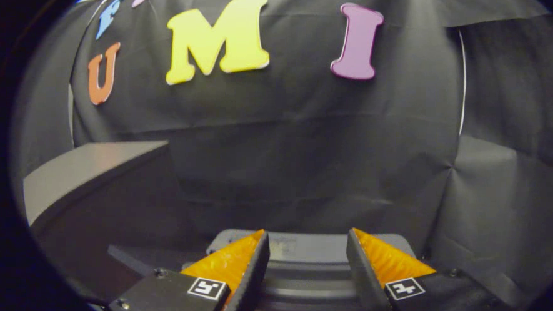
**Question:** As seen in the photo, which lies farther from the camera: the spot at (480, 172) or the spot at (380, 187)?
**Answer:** the spot at (380, 187)

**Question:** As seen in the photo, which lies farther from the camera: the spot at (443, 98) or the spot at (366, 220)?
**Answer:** the spot at (366, 220)

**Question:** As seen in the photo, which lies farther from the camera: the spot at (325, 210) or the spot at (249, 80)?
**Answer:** the spot at (325, 210)

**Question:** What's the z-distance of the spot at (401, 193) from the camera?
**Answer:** approx. 553 millimeters

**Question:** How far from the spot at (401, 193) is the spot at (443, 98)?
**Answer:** approx. 383 millimeters

